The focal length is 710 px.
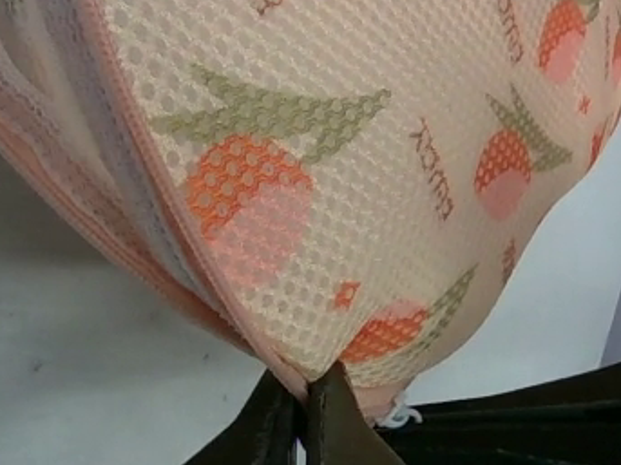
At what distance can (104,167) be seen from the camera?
0.110 metres

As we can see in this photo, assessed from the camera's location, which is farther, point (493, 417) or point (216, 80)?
point (493, 417)

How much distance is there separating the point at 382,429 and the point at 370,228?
0.195ft

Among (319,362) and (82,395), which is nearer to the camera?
(319,362)

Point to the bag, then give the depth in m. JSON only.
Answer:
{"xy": [364, 85], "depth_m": 0.130}

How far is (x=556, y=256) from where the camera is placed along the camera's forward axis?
1.632 feet

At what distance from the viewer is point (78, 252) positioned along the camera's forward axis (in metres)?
0.178

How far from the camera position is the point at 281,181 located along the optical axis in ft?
0.393

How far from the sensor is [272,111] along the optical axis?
0.117 metres

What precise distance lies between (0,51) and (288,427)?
7.1 centimetres

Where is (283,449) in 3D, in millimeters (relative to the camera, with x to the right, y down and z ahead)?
(-4, 31, 99)

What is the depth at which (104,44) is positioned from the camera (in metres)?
0.099

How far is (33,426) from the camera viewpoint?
179 millimetres

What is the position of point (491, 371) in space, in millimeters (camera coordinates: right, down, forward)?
(116, 89, 444)

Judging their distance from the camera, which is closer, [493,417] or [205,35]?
[205,35]

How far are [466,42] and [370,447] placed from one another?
0.093 m

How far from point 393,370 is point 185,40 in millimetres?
82

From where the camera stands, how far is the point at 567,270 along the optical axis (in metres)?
0.527
